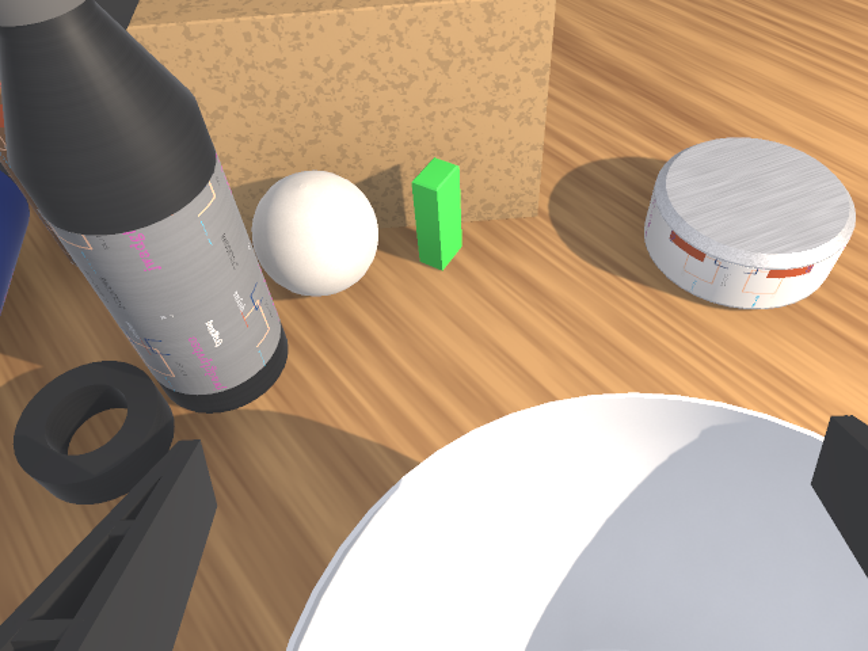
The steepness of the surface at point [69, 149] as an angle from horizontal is 66 degrees.
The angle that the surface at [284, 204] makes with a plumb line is 67 degrees.
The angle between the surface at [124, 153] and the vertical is 24 degrees.
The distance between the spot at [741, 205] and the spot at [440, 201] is 13.2 centimeters.
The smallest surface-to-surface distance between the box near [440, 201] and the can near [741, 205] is 8.9 centimeters.
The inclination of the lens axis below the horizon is 52 degrees.
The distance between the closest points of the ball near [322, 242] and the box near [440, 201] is 1.8 centimeters.
